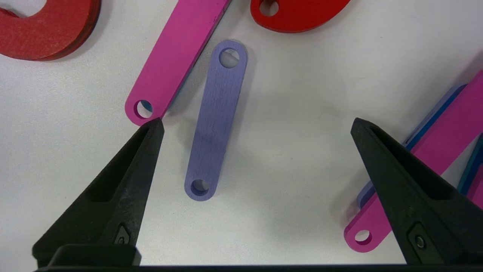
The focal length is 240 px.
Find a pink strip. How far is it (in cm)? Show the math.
Pixel: (197, 14)
Opposite edges: (154, 45), (191, 67)
Size in pixels = sqrt((191 - 154)^2 + (67 - 45)^2) = 43 px
Physical size: about 2.0 cm
Distance from the camera = focal length * physical size / size in pixels = 240 * 2.0 / 43 = 11.2 cm
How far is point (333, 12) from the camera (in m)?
0.118
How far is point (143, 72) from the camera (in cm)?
12.0
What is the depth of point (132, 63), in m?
0.129
